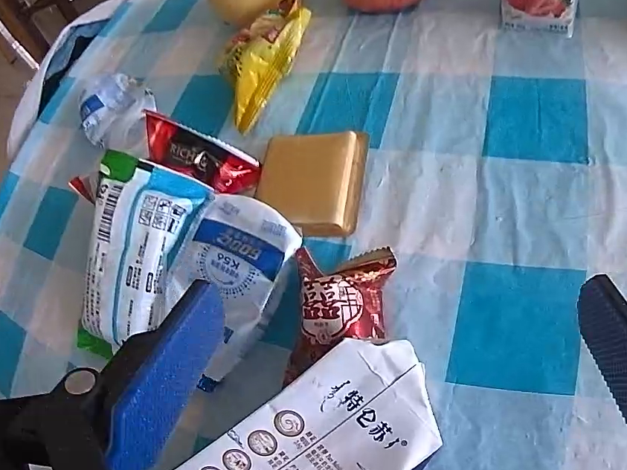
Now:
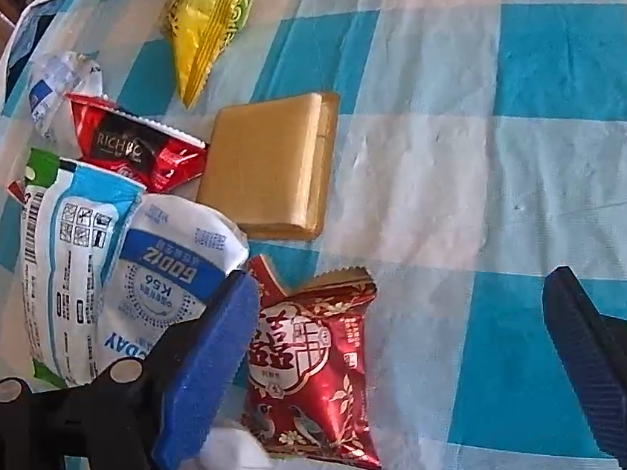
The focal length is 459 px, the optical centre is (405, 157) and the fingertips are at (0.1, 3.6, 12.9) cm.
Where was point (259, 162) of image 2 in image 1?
[307, 178]
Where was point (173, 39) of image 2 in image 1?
[236, 77]
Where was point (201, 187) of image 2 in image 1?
[257, 194]
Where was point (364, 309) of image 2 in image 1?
[383, 284]
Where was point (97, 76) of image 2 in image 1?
[151, 99]
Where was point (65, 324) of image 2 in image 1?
[132, 293]
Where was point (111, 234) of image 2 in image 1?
[183, 223]
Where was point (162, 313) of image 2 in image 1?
[229, 282]
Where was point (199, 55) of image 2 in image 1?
[257, 93]
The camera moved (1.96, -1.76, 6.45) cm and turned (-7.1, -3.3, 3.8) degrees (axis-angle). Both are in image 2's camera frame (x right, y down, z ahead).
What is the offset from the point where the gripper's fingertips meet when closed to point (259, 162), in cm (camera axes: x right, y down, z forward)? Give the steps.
Same point in image 1: (307, 178)
Lens distortion: small
Without the rotation = (307, 178) rotated by (7.1, 3.3, -3.8) degrees = (334, 127)
Disparity in x = 334 - 259 = 75 px
Pixels from centre = 334 - 405 = -71 px
Depth = (focal length * move right - pixels from centre * move ahead) / disparity = (459 * 1.96 - (-71) * 6.45) / 75 = (899.64 - (-457.95)) / 75 = 1357.59 / 75 = 18.1 cm
Right of the camera ~ -6.0 cm
Down from the camera ~ 0.2 cm
From the fingertips = (right, down, depth) - fingertips = (-6.0, 0.2, 18.1) - (0.1, 3.6, 12.9) = (-6.1, -3.4, 5.2) cm
Would the fingertips close on that exact spot? no
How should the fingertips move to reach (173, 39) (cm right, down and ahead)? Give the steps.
Same point in image 1: (236, 77)
Lens distortion: too large to triangulate
Depth by eye ~ 19.1 cm
Right of the camera ~ -10.9 cm
Down from the camera ~ -5.6 cm
From the fingertips = (right, down, depth) - fingertips = (-10.9, -5.6, 19.1) - (0.1, 3.6, 12.9) = (-11.0, -9.2, 6.2) cm
Would the fingertips close on that exact spot? no
